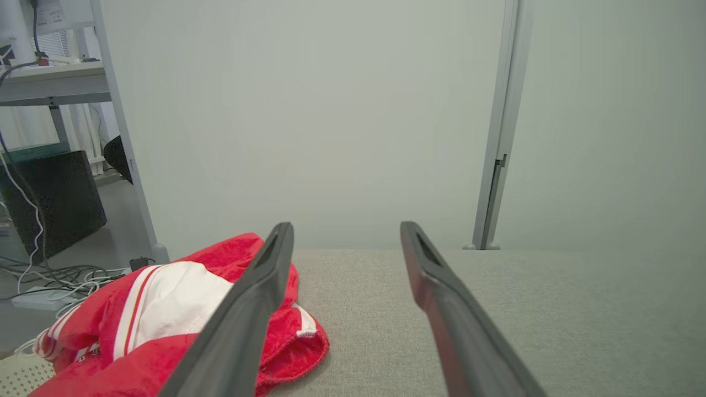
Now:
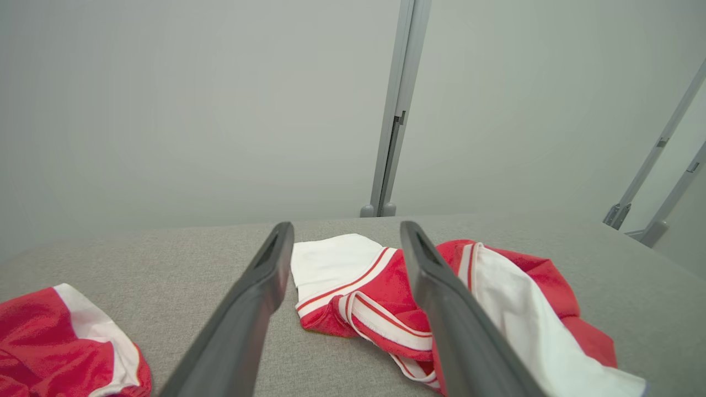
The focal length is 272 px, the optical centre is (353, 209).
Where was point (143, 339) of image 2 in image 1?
[314, 313]
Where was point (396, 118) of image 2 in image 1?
[497, 161]
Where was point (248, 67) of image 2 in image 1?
[370, 128]
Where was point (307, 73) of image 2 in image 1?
[416, 128]
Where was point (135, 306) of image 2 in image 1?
[304, 293]
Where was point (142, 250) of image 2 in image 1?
[298, 259]
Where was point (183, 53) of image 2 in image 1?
[325, 122]
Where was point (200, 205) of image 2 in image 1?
[323, 237]
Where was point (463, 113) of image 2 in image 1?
[570, 153]
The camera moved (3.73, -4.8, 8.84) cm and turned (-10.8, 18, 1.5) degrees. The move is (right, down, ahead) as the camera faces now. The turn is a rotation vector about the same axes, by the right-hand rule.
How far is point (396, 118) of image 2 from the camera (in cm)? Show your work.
Match in image 1: (497, 161)
Lens distortion: small
Corrected for the turn = (497, 161) rotated by (10.8, -18, -1.5) degrees = (403, 111)
Disparity in x = 403 − 396 = 7 px, too small to triangulate
Depth ≈ 68.7 cm
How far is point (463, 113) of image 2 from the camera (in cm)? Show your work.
Match in image 1: (570, 153)
Lens distortion: small
Corrected for the turn = (570, 153) rotated by (10.8, -18, -1.5) degrees = (461, 107)
Disparity in y = 107 − 113 = -6 px, too small to triangulate
Depth ≈ 71.8 cm
